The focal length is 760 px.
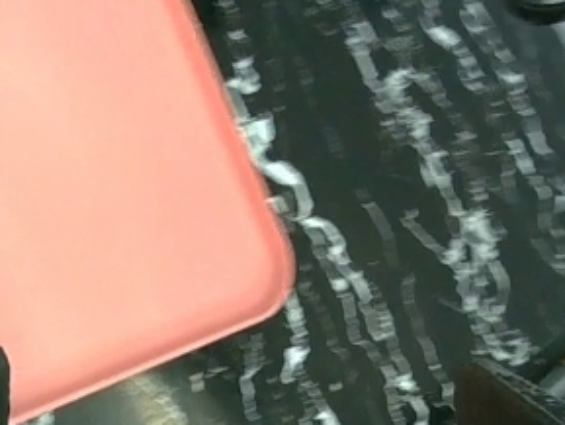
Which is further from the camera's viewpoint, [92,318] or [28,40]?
[28,40]

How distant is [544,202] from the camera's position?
596 mm

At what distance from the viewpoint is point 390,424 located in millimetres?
420

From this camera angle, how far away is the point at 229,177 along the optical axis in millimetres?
407

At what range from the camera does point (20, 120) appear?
0.344 metres

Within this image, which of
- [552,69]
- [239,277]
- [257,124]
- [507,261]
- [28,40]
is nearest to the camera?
[28,40]

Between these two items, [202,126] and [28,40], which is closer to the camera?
[28,40]

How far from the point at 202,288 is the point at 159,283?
24mm

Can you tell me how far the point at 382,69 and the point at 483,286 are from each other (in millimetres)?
161

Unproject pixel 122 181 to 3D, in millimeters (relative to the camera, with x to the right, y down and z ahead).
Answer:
(-77, -15, 366)

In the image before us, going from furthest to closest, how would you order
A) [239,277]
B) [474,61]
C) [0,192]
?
1. [474,61]
2. [239,277]
3. [0,192]

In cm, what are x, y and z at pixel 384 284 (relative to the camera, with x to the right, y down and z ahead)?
(6.0, 4.4, 45.6)

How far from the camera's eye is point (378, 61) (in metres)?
0.527

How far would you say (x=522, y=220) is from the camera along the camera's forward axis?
22.39 inches

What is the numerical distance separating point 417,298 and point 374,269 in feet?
0.121

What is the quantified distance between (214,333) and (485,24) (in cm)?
38.9

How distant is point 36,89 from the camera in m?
0.355

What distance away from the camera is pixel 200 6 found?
1.455 feet

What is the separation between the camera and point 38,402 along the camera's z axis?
11.90 inches

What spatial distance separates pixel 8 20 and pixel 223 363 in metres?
0.192

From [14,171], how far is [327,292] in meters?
0.182

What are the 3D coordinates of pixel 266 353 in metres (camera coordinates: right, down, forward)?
(-0.008, 0.072, 0.385)
